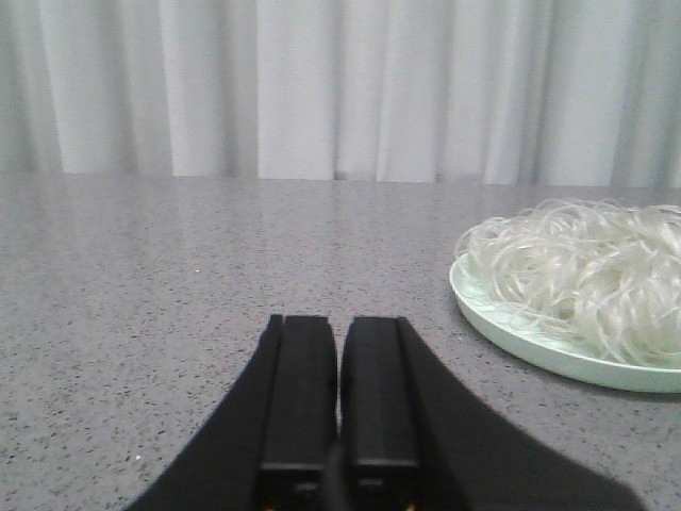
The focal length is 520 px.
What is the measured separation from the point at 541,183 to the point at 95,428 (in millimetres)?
654

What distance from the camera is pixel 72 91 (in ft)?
2.268

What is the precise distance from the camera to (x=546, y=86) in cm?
70.7

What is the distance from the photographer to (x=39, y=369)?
0.931 feet

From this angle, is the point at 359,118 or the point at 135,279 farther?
the point at 359,118

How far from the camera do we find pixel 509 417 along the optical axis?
25.0 cm

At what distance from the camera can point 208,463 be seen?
6.7 cm

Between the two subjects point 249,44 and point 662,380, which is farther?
point 249,44

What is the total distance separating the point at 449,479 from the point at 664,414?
0.796 feet

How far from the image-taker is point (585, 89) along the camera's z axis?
681mm

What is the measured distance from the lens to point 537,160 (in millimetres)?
736

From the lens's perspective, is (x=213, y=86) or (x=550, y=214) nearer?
(x=550, y=214)

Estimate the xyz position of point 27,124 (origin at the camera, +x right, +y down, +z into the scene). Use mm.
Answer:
(-433, -148, 724)

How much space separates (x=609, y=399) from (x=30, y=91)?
760 millimetres

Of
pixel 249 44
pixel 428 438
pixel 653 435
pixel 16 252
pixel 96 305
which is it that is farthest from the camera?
pixel 249 44

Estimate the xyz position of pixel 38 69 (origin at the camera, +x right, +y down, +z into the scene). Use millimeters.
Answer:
(-400, -214, 695)

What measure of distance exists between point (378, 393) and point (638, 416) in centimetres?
22.0

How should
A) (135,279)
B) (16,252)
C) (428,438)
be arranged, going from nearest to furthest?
1. (428,438)
2. (135,279)
3. (16,252)

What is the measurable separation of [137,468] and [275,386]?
6.47 inches

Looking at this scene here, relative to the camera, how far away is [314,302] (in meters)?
0.364

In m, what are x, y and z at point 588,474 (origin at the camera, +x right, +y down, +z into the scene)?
(0.030, 0.029, 0.064)

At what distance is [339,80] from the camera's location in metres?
0.692

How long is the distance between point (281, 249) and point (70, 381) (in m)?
0.218
